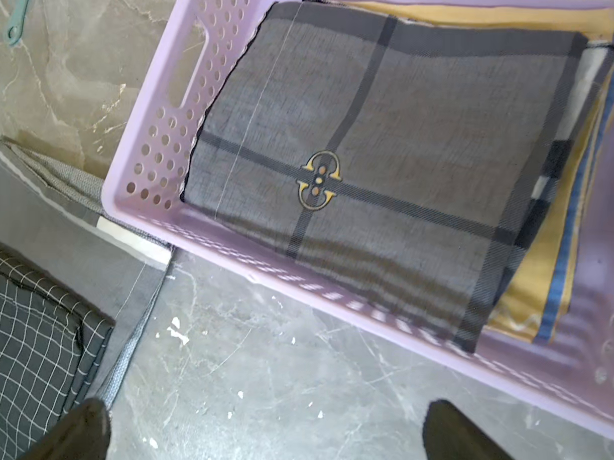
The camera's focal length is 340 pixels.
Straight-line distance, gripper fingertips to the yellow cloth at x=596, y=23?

Straight-line range from the fingertips to the yellow cloth at x=596, y=23: 32.0 cm.

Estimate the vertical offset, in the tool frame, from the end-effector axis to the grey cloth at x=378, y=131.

The gripper's vertical error to the grey cloth at x=378, y=131, expressed in its own frame, is 3.6 cm up.

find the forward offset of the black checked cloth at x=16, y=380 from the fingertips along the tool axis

Measured along the approach axis, the fingertips are short of the black checked cloth at x=16, y=380 by 16.2 cm.

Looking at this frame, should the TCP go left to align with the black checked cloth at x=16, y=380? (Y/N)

Y

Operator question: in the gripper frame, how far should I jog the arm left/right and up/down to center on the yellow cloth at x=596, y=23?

In the gripper's own frame, pointing the fingers straight at the yellow cloth at x=596, y=23 calls for a shift of 22.8 cm right and 10.0 cm up.

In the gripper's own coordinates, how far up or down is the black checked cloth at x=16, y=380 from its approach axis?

The TCP, moving up or down in the end effector's frame to center on the black checked cloth at x=16, y=380, needs to go 18.0 cm down.

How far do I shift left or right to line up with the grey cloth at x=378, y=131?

With respect to the gripper tips, the lateral displacement of the grey cloth at x=378, y=131 is 8.3 cm right.

